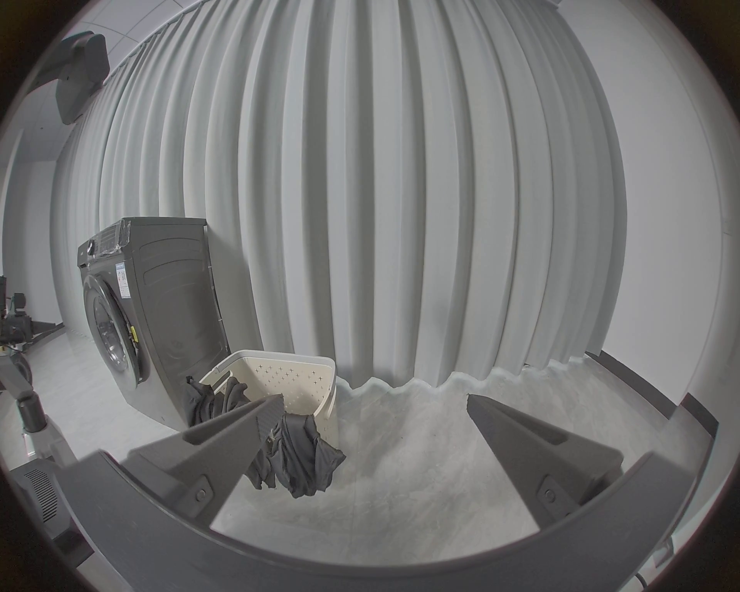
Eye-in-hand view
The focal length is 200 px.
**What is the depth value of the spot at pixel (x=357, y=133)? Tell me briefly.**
The distance from the camera to the spot at pixel (x=357, y=133) is 61.9 centimeters.

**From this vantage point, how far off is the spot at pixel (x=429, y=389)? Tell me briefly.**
The camera sees the spot at pixel (x=429, y=389) at a depth of 91.4 centimeters.

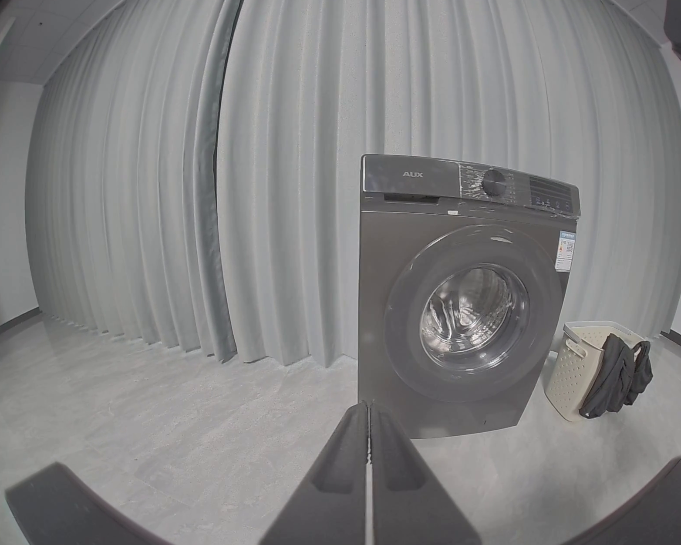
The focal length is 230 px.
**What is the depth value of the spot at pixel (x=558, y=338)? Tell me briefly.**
The distance from the camera to the spot at pixel (x=558, y=338) is 92.0 centimeters.

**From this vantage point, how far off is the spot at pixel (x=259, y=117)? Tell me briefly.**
The camera sees the spot at pixel (x=259, y=117) at a depth of 86.0 centimeters.

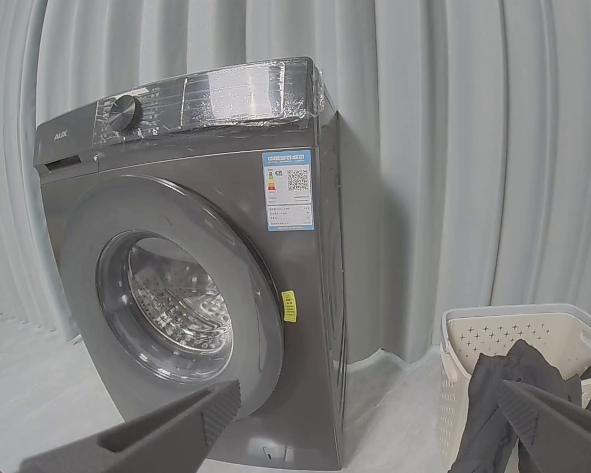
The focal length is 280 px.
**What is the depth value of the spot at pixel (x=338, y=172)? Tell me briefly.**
The distance from the camera to the spot at pixel (x=338, y=172) is 73.3 centimeters.

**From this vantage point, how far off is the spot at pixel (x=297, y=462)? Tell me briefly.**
The camera sees the spot at pixel (x=297, y=462) at a depth of 55.9 centimeters.

